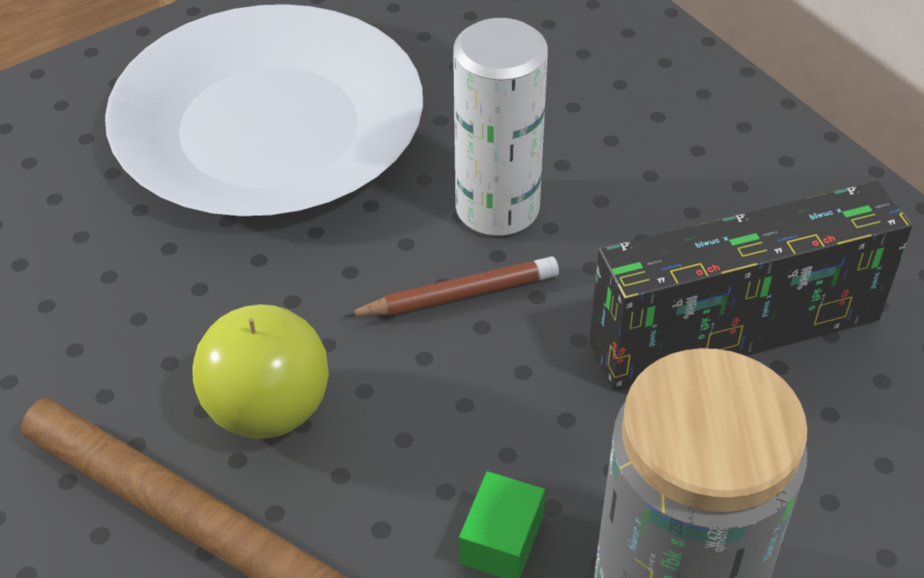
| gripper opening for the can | 2.0 in |
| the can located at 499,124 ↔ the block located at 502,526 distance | 9.1 in |
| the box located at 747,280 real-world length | 7.1 in |
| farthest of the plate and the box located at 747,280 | The plate |
